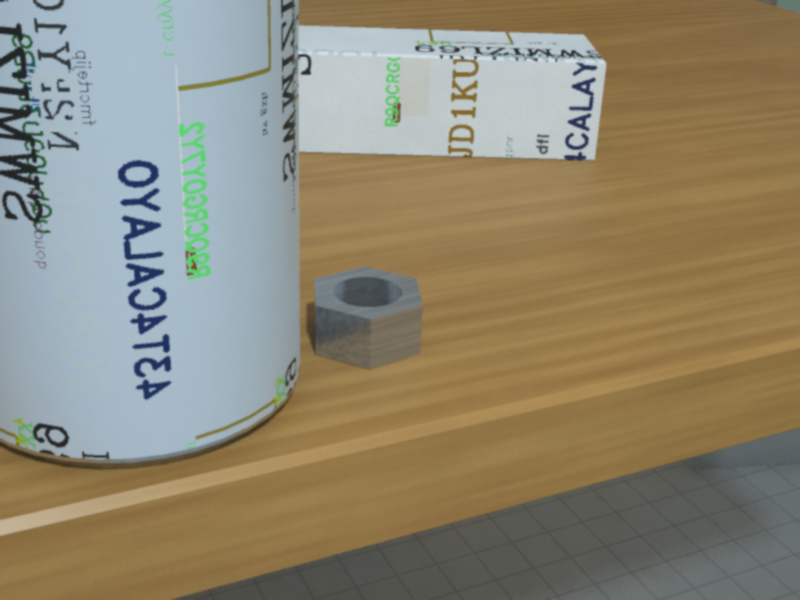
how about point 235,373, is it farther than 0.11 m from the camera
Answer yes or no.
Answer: Yes
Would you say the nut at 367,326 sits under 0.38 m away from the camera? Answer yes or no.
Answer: Yes
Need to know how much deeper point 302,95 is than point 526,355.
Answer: 0.121 m
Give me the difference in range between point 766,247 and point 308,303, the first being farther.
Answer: 0.046 m
